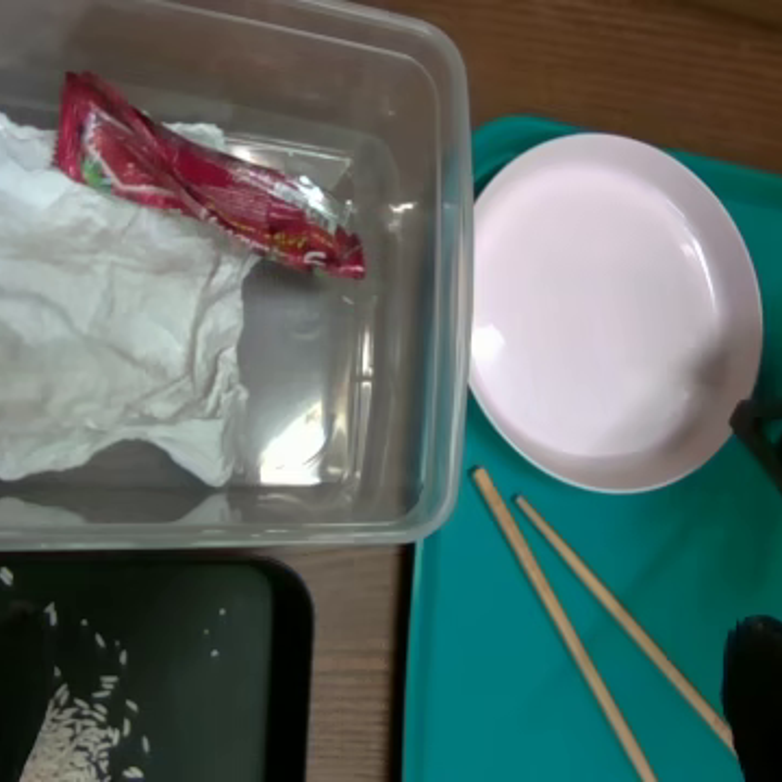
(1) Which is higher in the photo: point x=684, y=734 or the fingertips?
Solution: the fingertips
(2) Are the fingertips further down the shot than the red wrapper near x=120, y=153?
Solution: yes
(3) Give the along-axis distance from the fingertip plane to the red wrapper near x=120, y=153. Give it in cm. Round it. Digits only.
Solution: 22
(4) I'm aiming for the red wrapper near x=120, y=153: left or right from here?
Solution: left
